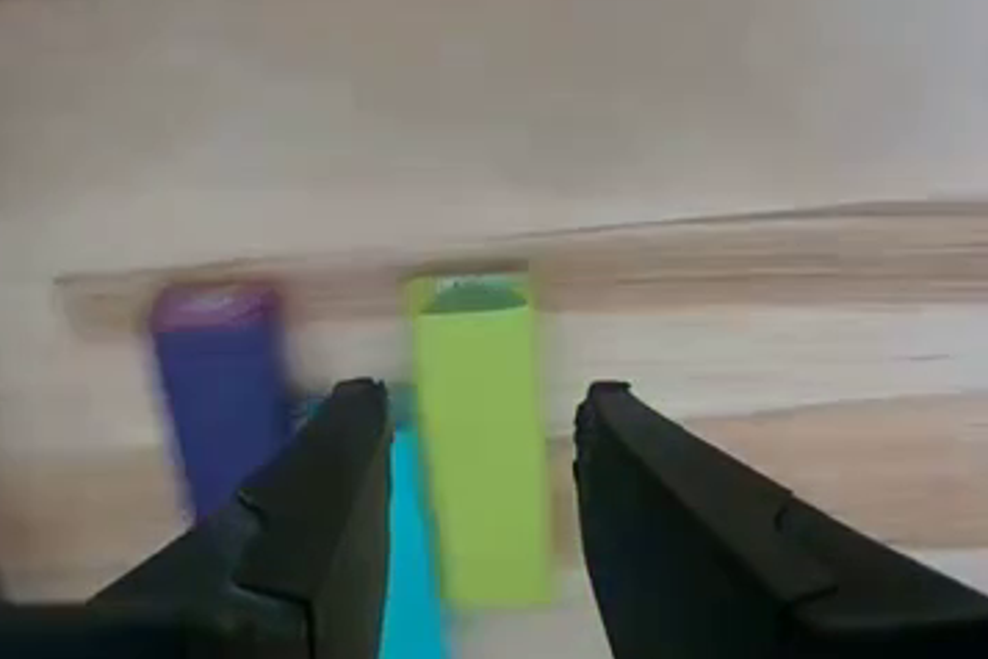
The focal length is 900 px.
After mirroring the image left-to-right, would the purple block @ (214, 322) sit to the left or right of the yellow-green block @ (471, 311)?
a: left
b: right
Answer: b
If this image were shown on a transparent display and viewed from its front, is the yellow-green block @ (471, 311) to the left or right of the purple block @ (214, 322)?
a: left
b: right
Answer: b
